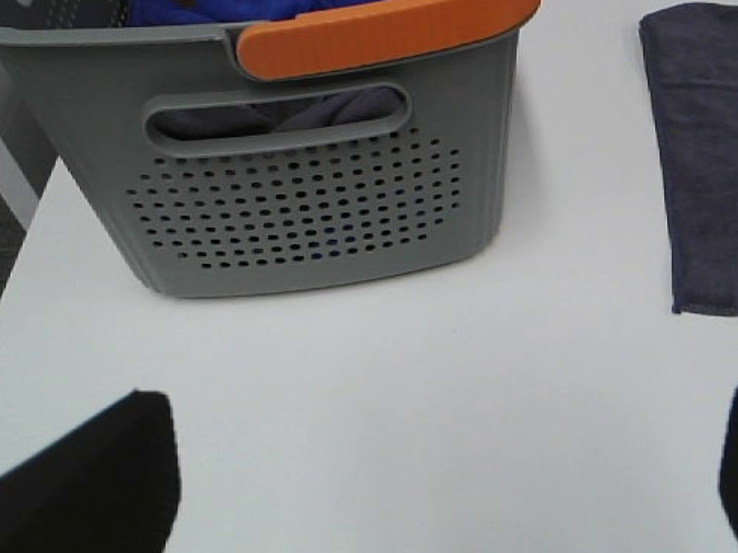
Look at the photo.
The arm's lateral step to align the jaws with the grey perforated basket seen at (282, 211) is 8.5cm left.
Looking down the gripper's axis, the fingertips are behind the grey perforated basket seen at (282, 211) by 27.6cm.
